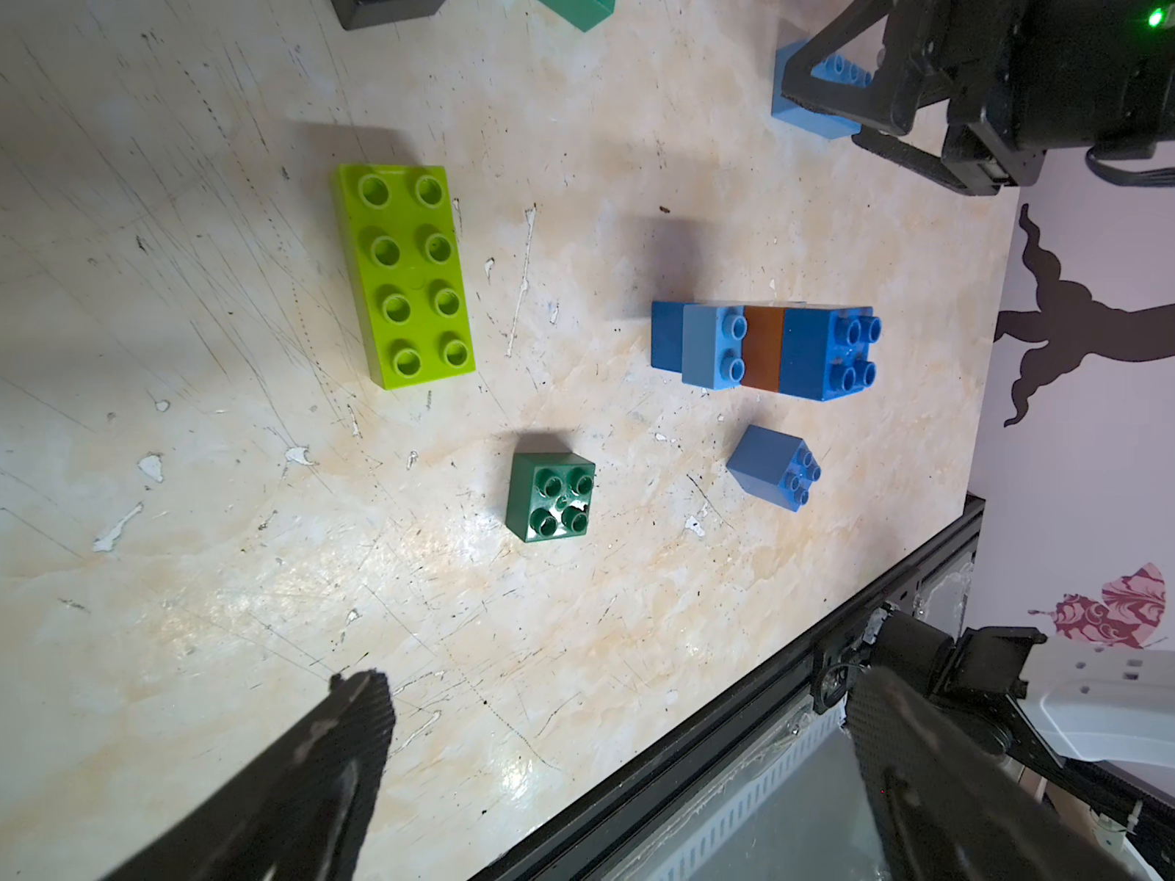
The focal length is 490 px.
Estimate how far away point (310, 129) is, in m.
0.150
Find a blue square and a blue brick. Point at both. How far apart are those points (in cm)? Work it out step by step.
Blue square: pixel (827, 368), depth ≈ 18.0 cm
Blue brick: pixel (714, 325), depth ≈ 19.6 cm
Gap in the image plane ≈ 4.2 cm
Depth gap = 19.6 − 18.0 = 1.6 cm
Distance = √(gap in the image plane² + depth gap²) = √(4.2² + 1.6²) = 4.5 cm
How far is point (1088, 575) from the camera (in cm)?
60.8
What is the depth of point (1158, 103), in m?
0.172
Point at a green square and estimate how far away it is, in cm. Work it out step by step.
Pixel: (391, 200)
Edges: (351, 279), (459, 262)
Size in the image = √((459 − 351)² + (279 − 262)²) = 109 px
Actual size ≈ 3.3 cm
Depth = focal length × actual size ÷ size in the image = 490 × 3.3 ÷ 109 = 14.8 cm
